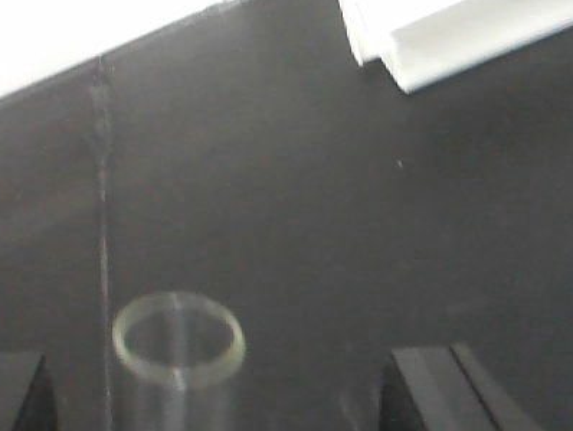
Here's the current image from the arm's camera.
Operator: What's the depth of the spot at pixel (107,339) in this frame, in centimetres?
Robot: 33.4 centimetres
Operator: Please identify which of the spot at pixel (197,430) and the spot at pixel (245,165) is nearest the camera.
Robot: the spot at pixel (197,430)
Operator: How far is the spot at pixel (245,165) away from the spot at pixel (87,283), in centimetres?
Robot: 10.9 centimetres
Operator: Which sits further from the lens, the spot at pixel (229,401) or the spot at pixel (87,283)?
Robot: the spot at pixel (87,283)
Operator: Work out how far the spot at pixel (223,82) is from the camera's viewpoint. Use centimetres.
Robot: 46.9 centimetres
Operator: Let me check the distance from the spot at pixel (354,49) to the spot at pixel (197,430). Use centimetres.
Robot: 24.8 centimetres
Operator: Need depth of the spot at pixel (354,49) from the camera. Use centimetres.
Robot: 43.0 centimetres
